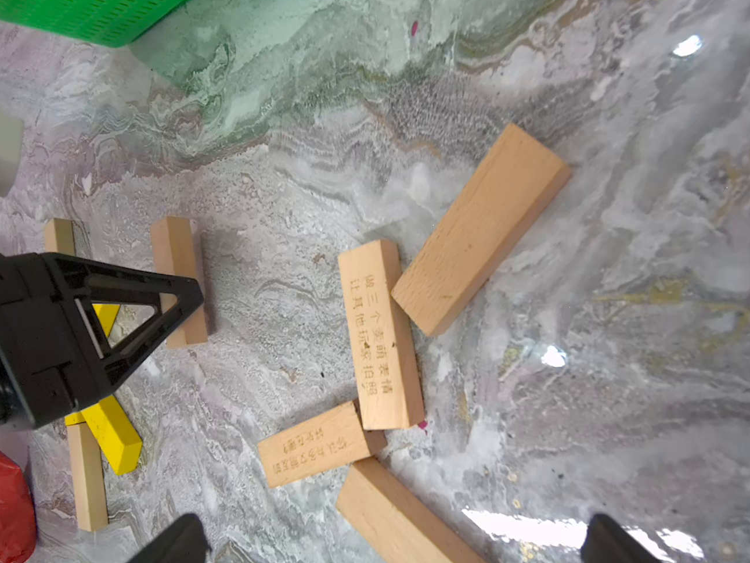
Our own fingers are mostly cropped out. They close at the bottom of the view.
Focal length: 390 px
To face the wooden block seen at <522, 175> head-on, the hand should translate 44 millimeters to the right and 68 millimeters up.
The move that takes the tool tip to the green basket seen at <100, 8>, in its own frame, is 183 millimeters to the left, 139 millimeters up and 234 millimeters forward.
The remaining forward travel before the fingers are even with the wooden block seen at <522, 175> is 76 millimeters.
